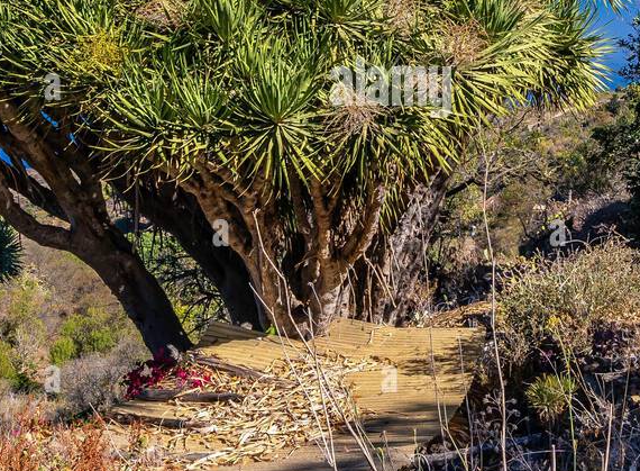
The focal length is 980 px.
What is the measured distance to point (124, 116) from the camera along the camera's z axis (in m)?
5.95

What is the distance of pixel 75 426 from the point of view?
4.36 meters

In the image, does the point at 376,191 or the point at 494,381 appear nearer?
the point at 494,381

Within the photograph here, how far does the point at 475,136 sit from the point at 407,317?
2611mm

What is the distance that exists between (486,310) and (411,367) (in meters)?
1.50

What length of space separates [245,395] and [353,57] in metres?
2.05

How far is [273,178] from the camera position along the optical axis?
645cm

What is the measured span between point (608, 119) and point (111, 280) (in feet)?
22.9

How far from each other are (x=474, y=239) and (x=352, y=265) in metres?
4.55

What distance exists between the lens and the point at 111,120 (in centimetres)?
576

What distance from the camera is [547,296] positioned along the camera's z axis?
18.0 ft

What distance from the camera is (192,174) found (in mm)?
6447

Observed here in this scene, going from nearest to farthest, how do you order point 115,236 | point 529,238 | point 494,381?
1. point 494,381
2. point 115,236
3. point 529,238

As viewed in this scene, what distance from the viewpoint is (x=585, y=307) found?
5.46 m

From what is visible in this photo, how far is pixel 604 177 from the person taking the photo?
11.6m

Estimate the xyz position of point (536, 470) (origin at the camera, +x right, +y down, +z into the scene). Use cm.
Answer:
(79, 85, 360)

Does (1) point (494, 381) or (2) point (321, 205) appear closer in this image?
(1) point (494, 381)

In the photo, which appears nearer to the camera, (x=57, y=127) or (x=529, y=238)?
(x=57, y=127)

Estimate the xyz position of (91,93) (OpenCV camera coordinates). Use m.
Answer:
(-1.37, -0.85, 5.93)

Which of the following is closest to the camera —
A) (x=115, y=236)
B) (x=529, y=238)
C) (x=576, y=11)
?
(x=576, y=11)

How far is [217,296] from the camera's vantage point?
35.3 feet

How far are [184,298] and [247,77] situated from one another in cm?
633

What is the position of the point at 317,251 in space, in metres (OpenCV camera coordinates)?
(-0.02, 0.11, 7.45)
